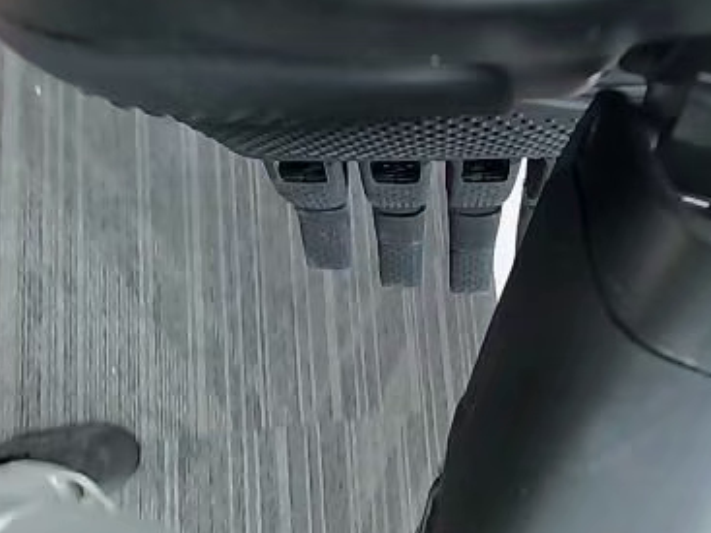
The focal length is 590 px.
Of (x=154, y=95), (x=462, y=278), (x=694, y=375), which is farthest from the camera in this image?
(x=462, y=278)

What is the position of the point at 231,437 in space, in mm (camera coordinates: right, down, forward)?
(-119, 168, 597)

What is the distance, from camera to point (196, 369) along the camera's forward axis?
0.596 m

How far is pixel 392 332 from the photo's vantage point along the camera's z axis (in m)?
0.701

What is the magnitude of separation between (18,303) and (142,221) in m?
0.123

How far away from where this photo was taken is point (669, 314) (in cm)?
4.4

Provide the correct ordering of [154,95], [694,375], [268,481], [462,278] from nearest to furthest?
[694,375], [154,95], [462,278], [268,481]

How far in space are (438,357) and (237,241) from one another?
0.279 m

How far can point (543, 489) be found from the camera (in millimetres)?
54

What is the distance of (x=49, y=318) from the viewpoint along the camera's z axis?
0.553 meters

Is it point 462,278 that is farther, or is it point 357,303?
point 357,303

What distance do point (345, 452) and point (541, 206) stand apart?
62.3 centimetres

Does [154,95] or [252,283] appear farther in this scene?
[252,283]

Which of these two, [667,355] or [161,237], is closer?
[667,355]

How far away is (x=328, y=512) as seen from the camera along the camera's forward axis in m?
0.623

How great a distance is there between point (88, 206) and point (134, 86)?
22.27 inches

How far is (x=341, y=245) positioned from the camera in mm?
166

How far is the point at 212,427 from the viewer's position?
592 mm

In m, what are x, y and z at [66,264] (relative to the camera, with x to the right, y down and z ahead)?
(-0.254, -0.002, 0.567)

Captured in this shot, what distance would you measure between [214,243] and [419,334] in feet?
0.862

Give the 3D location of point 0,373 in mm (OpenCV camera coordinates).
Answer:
(-288, 88, 530)

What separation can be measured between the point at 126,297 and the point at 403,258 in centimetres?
46.2

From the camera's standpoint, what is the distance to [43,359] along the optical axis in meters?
0.545
